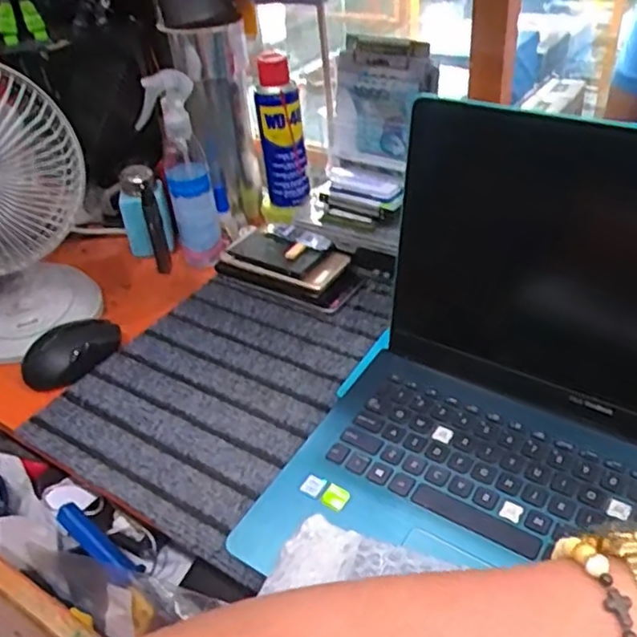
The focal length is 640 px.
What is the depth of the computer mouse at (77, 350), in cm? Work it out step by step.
Opposite edges: (24, 383), (114, 323)
Real size ≈ 10.8 cm
Apparent size = √((114 - 24)² + (383 - 323)²) = 108 px
Distance from the camera = focal length · real size / apparent size = 640 · 10.8 / 108 = 64.0 cm
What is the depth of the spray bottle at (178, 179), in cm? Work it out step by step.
Opposite edges: (157, 71), (196, 266)
Real size ≈ 22.2 cm
Apparent size = √((196 - 157)² + (266 - 71)²) = 199 px
Distance from the camera = focal length · real size / apparent size = 640 · 22.2 / 199 = 71.4 cm
